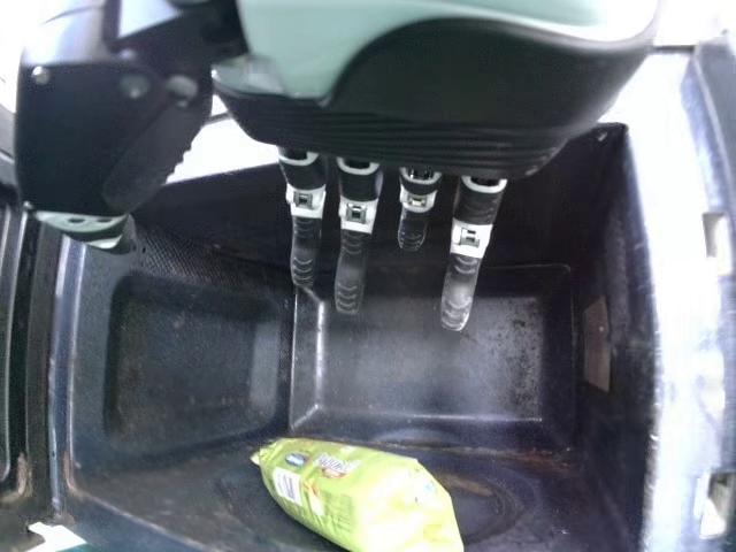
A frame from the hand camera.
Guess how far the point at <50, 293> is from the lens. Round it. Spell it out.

twenty-one centimetres

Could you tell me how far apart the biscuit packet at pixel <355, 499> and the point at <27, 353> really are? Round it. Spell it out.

twenty centimetres

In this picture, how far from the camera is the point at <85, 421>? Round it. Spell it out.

twenty-one centimetres

